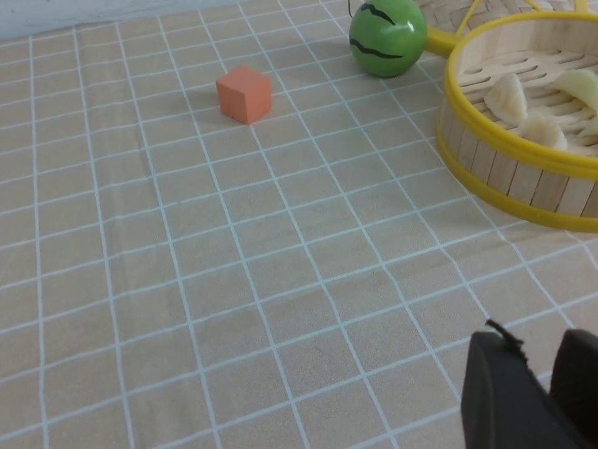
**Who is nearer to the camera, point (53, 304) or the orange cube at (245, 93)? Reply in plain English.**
Point (53, 304), I think.

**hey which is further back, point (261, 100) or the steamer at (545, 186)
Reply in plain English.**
Point (261, 100) is the farther one.

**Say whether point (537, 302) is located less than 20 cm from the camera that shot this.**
No

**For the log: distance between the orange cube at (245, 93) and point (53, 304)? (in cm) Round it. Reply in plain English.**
About 24 cm apart.

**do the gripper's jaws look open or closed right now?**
looks closed

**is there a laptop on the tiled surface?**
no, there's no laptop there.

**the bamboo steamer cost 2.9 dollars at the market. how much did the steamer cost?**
2.9 dollars

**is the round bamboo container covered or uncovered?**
uncovered

